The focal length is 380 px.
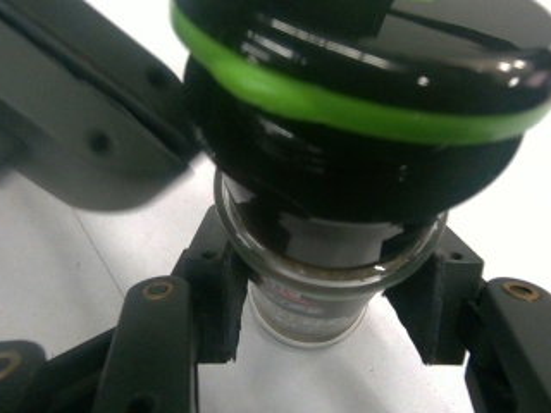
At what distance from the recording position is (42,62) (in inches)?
1.78

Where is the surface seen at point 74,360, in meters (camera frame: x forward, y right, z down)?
(0.057, -0.031, 0.024)

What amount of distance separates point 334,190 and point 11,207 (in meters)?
0.165

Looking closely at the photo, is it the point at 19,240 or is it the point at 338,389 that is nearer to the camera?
the point at 338,389

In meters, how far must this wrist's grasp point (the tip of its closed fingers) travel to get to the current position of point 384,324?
0.048

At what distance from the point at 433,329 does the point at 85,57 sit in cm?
7.5

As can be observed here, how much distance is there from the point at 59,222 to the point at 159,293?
4.34 inches

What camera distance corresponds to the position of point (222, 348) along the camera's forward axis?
7.3 cm

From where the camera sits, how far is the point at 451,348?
2.91 inches

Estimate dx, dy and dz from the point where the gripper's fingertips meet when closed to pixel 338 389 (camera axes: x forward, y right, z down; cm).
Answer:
(0.9, 1.0, 5.3)

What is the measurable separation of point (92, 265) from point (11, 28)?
114 millimetres

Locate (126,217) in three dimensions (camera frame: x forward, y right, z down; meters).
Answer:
(0.152, -0.060, 0.005)

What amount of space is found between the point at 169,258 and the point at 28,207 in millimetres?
66

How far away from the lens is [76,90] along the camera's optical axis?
0.154ft

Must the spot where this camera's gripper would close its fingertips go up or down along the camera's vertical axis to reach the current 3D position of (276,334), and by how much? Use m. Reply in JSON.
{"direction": "down", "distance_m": 0.036}

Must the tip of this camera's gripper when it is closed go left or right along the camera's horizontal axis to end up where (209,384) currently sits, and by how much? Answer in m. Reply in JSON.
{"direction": "left", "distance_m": 0.032}

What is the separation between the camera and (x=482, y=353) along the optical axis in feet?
0.215

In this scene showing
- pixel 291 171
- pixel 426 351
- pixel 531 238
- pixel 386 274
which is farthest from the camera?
pixel 531 238

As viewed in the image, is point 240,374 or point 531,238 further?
point 531,238

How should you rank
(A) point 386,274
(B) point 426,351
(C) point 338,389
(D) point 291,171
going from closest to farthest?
(D) point 291,171, (A) point 386,274, (B) point 426,351, (C) point 338,389

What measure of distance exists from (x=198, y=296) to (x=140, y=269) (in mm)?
79

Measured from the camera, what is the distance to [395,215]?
3.8cm

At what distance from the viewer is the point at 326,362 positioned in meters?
0.125

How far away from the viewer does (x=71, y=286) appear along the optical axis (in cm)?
13.9

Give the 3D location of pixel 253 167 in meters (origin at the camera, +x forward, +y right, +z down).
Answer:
(0.038, -0.002, -0.004)

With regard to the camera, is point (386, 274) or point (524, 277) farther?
point (524, 277)

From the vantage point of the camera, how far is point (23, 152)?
0.163 ft
